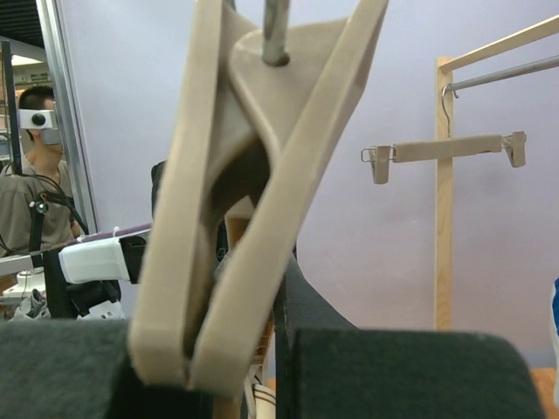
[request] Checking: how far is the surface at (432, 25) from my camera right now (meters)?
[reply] Roughly 0.669 meters.
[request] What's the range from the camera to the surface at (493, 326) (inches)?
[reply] It's about 30.7 inches away.
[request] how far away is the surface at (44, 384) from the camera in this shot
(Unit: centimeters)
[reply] 3.0 centimeters.
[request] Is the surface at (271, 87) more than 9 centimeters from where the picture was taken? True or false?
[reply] false
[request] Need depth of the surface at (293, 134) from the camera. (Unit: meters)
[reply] It's roughly 0.067 meters from the lens.
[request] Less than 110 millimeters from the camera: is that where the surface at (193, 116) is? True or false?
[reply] true
